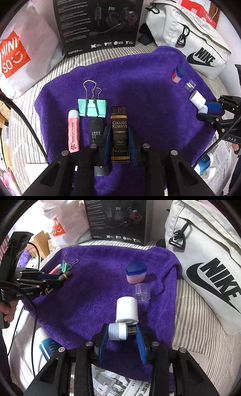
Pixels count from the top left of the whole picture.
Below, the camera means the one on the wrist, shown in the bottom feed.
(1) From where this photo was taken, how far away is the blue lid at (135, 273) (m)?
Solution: 0.140 meters.
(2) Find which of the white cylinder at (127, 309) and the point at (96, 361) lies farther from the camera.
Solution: The white cylinder at (127, 309).
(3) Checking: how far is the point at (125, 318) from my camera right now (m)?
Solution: 0.107 meters.
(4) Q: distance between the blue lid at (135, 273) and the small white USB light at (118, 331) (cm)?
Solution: 9.0 centimeters.
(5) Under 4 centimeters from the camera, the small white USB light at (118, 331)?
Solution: No.
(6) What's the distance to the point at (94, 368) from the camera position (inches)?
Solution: 4.1 inches.
